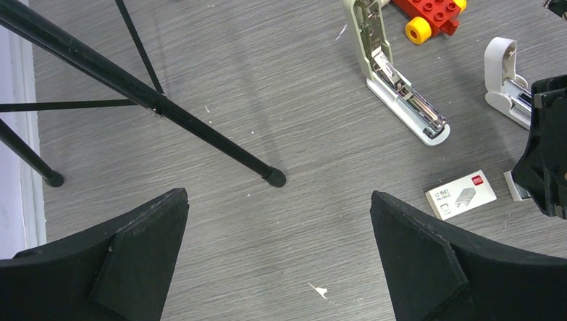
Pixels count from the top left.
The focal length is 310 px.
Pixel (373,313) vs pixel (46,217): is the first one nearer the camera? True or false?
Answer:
True
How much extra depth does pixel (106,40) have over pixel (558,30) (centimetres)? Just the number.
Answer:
10.8
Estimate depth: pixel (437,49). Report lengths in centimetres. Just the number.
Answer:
34.6
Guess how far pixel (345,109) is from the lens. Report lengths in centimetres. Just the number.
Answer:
35.2
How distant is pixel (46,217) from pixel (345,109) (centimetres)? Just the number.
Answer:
39.9
